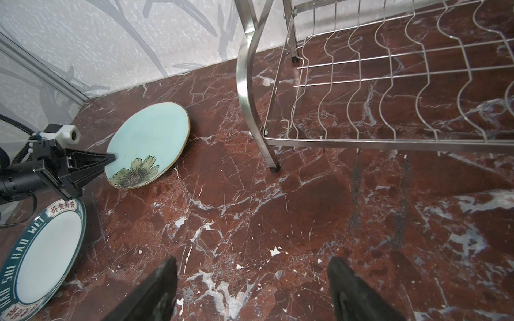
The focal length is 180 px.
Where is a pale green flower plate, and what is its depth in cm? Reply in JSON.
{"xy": [147, 144], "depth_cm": 39.3}
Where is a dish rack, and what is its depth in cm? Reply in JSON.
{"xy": [411, 54], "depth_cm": 28.5}
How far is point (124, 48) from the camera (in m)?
0.502
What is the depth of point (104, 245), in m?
0.321
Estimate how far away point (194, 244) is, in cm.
26.5
